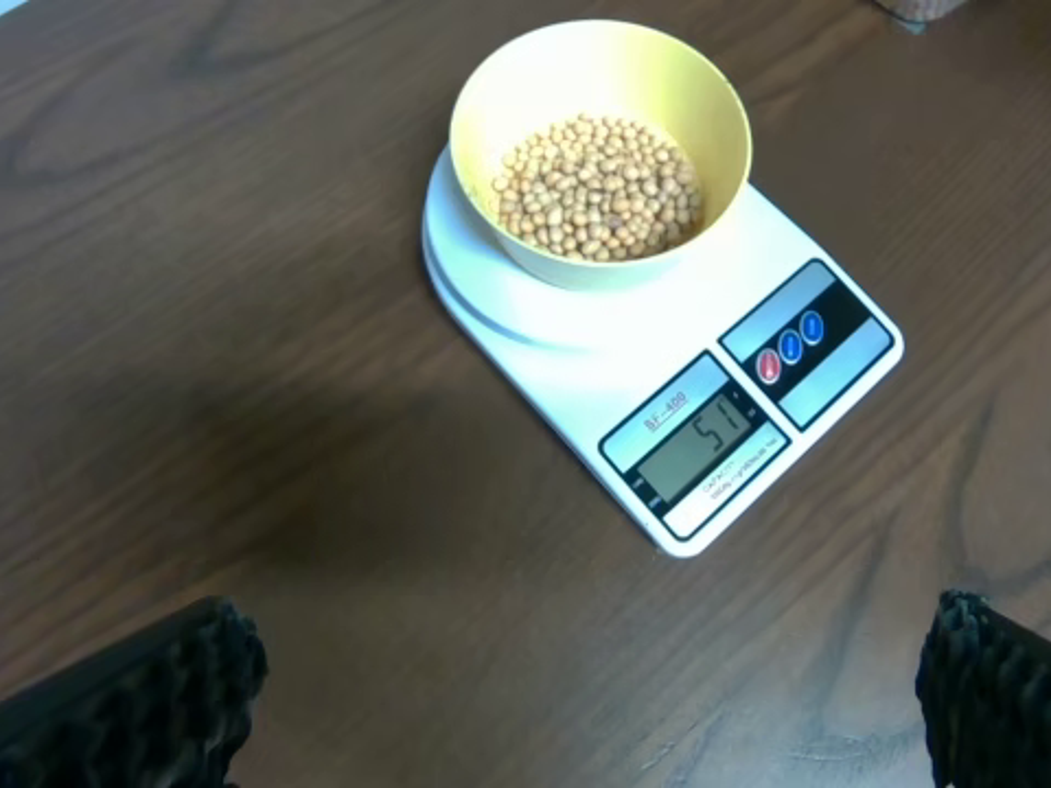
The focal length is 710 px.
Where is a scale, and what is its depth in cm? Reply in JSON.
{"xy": [690, 375], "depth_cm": 31.0}
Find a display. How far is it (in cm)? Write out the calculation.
Location: (710, 434)
Edge pixels: (653, 485), (737, 408)
Size in pixels = √((737 − 653)² + (485 − 408)²) = 114 px
Actual size ≈ 5.0 cm
Distance = focal length × actual size ÷ size in pixels = 710 × 5.0 ÷ 114 = 31.1 cm
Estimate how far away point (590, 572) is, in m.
0.300
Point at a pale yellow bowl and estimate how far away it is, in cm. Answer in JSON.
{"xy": [598, 66], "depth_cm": 31.2}
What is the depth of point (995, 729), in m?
0.081
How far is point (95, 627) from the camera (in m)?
0.285
